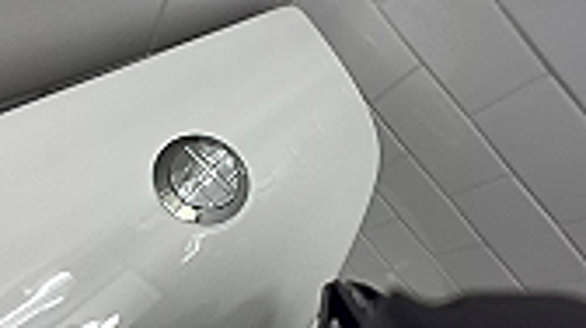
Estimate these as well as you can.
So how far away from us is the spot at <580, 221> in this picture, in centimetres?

approximately 31.1 centimetres

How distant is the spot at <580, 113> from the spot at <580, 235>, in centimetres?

approximately 13.5 centimetres

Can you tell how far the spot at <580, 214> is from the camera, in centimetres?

approximately 30.8 centimetres

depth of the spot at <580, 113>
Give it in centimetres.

approximately 26.8 centimetres

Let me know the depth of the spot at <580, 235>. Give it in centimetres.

approximately 31.8 centimetres

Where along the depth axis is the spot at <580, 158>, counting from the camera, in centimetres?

approximately 28.6 centimetres

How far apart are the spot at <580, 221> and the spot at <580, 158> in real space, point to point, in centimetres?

approximately 7.1 centimetres

